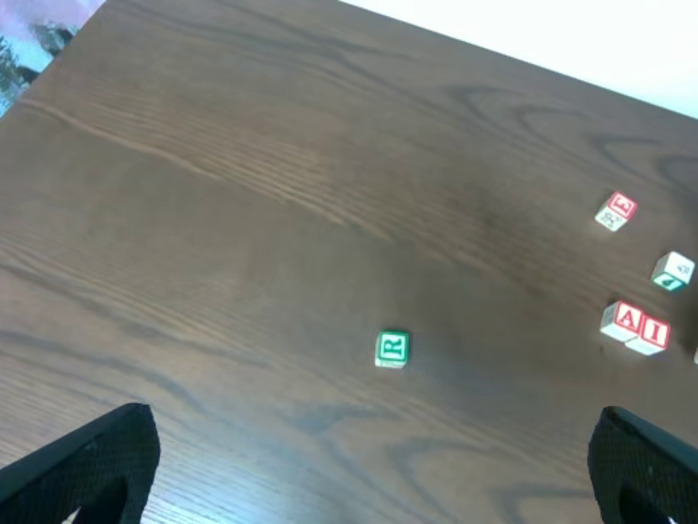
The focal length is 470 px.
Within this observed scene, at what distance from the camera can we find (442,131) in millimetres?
616

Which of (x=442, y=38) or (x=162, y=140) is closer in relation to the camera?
(x=162, y=140)

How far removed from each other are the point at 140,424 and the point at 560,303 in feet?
1.702

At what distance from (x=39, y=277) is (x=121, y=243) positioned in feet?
0.291

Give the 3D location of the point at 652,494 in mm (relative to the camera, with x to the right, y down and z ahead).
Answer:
(49, 38, 74)

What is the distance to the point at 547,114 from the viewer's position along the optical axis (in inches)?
24.94

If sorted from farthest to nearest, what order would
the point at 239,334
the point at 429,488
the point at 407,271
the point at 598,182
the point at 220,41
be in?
the point at 220,41
the point at 598,182
the point at 407,271
the point at 239,334
the point at 429,488

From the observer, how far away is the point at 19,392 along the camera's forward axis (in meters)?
0.474

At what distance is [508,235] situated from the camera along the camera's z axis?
0.559 m

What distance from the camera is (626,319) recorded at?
19.27 inches

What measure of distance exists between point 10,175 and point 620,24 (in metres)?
0.777

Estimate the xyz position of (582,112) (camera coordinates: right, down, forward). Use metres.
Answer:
(0.324, -0.206, 0.637)

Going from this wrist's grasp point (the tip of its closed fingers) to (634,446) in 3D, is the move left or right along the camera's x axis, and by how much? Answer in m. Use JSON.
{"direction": "right", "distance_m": 0.046}

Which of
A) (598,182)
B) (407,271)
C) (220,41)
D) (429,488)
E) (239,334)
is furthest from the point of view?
(220,41)

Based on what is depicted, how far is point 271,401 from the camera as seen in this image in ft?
1.566

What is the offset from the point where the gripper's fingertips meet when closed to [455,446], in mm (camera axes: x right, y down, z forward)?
(103, 149, 369)

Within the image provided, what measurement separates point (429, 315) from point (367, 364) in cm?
8.8

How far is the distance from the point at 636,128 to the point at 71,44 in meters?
0.781

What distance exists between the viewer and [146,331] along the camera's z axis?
1.645 feet

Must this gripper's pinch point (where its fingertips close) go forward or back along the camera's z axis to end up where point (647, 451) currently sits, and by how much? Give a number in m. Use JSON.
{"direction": "back", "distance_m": 0.021}

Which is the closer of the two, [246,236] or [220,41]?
[246,236]

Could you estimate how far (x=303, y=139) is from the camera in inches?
23.75

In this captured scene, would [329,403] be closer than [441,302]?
Yes

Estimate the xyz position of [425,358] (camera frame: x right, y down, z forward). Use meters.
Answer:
(0.081, 0.102, 0.498)

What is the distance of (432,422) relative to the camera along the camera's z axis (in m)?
0.473

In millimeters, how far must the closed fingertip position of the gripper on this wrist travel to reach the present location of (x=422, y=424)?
405

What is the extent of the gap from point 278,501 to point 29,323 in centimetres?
31.5
